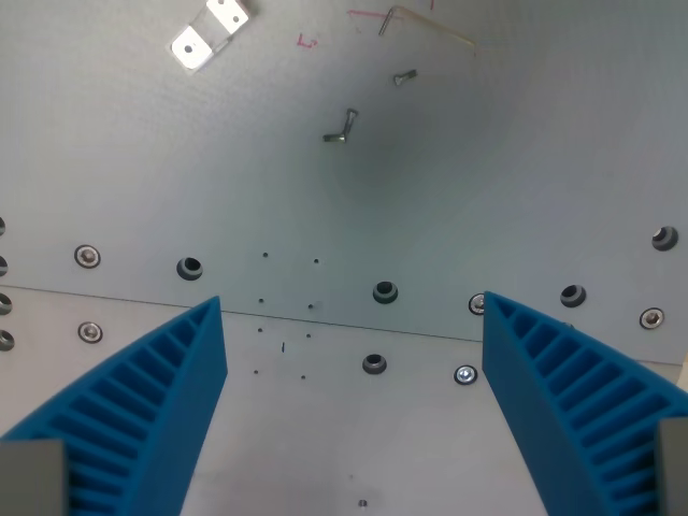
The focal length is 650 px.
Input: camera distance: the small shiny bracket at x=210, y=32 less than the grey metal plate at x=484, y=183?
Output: Yes.
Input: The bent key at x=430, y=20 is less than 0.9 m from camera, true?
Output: Yes.
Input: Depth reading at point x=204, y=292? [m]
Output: The scene depth at point x=204, y=292 is 0.464 m.
